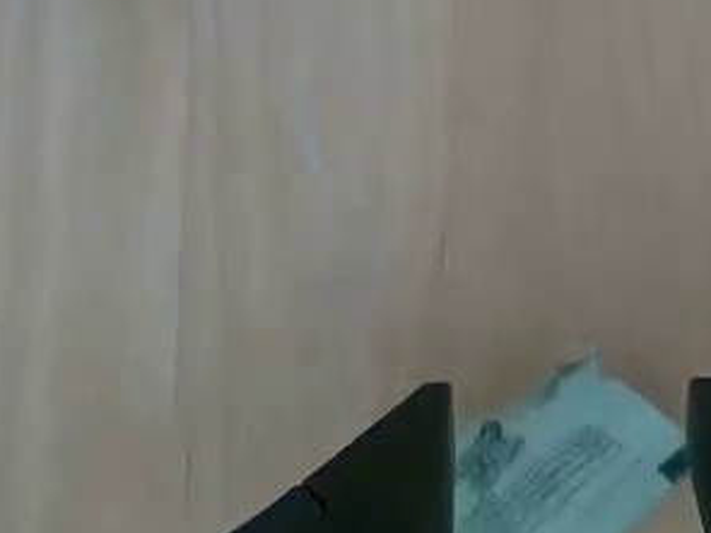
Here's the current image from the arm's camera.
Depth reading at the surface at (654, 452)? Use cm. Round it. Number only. 12
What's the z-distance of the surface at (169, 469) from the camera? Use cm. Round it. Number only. 14
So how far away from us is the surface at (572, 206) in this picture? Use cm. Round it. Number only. 13
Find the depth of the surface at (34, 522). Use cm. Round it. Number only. 15
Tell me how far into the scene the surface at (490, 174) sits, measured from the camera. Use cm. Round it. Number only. 13
